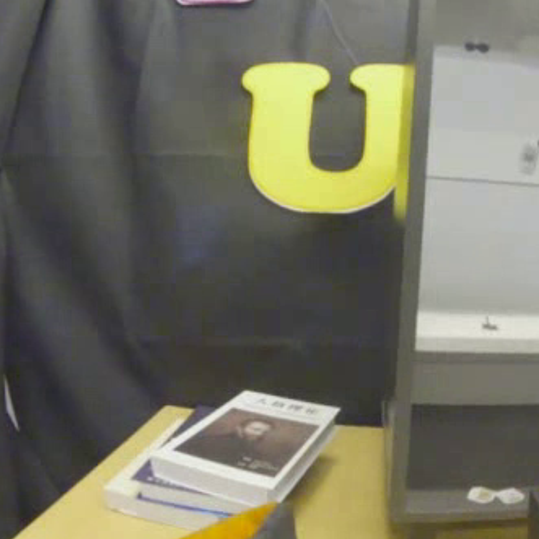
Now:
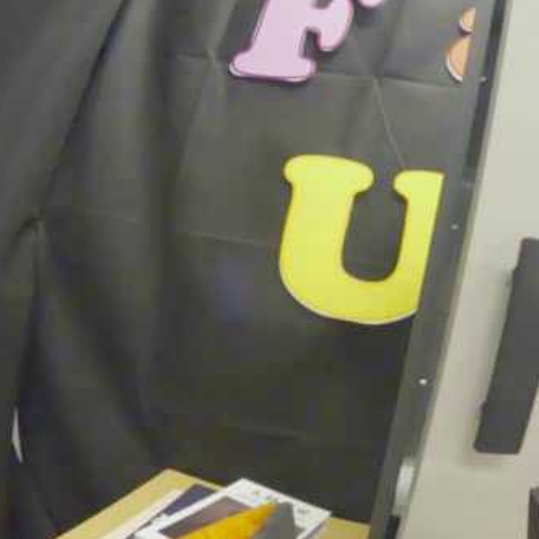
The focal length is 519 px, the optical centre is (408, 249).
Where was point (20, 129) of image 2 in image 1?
out of view
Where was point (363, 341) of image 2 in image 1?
[342, 236]
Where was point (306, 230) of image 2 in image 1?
[271, 132]
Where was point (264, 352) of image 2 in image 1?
[246, 260]
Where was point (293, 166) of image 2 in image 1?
[251, 76]
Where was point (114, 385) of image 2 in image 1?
[101, 321]
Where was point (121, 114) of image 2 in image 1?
[73, 55]
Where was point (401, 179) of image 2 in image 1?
[357, 74]
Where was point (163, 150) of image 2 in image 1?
[119, 82]
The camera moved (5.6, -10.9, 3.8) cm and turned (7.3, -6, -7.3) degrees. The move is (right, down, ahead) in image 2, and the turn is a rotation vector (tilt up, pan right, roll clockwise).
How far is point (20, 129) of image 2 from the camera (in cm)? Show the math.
Same point in image 1: out of view, so can't triangulate
Depth ≈ 82.0 cm
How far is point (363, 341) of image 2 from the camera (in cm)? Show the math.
Same point in image 1: (342, 236)
Lens distortion: too large to triangulate
Depth ≈ 96.2 cm
